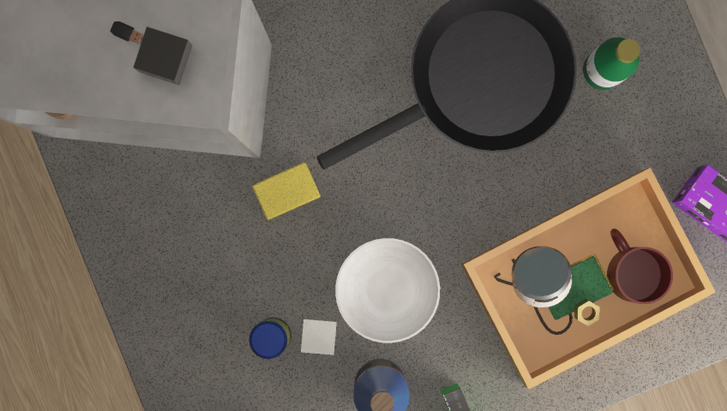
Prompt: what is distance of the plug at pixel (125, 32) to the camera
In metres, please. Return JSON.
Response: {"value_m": 1.81}

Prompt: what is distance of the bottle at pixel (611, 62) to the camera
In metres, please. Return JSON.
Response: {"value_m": 2.20}

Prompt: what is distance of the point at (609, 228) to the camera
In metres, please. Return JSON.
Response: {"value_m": 2.36}

